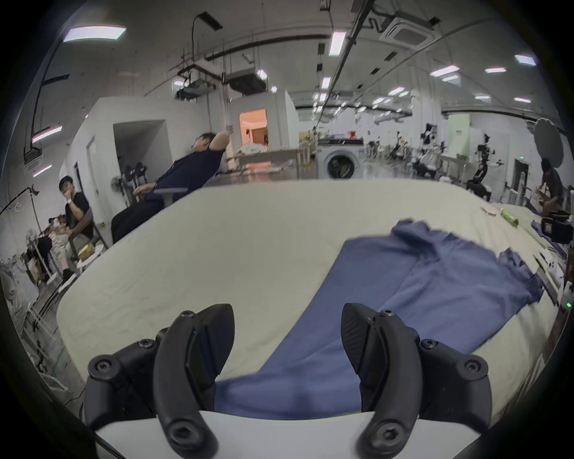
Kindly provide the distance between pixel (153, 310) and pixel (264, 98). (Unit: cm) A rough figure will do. 744 cm
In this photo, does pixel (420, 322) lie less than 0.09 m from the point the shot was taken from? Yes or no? no
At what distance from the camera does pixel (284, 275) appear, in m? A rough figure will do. 0.32 m
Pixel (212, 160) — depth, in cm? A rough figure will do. 122 cm
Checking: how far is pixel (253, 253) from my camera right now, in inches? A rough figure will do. 15 in
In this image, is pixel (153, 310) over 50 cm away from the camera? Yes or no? no
